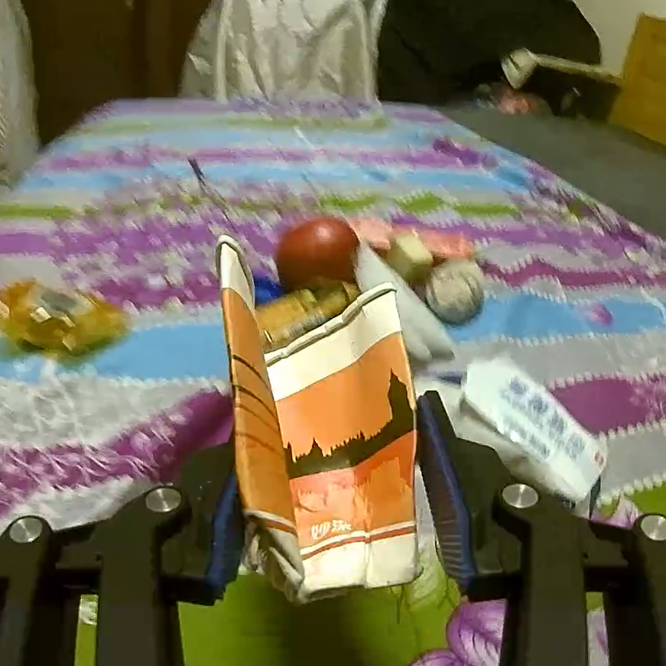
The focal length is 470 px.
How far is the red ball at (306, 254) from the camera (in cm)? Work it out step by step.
Real size ≈ 6.5 cm
Edge pixels: (274, 260), (358, 246)
Apparent size = √((358 - 274)² + (260 - 246)²) = 85 px
Depth = focal length × real size / apparent size = 470 × 6.5 / 85 = 35.9 cm
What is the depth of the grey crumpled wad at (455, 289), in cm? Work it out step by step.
Real size ≈ 5.3 cm
Edge pixels: (439, 264), (473, 318)
Apparent size = √((473 - 439)² + (318 - 264)²) = 64 px
Depth = focal length × real size / apparent size = 470 × 5.3 / 64 = 38.9 cm
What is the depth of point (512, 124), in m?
1.23
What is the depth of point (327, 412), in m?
0.12
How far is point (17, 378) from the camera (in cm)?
24.8
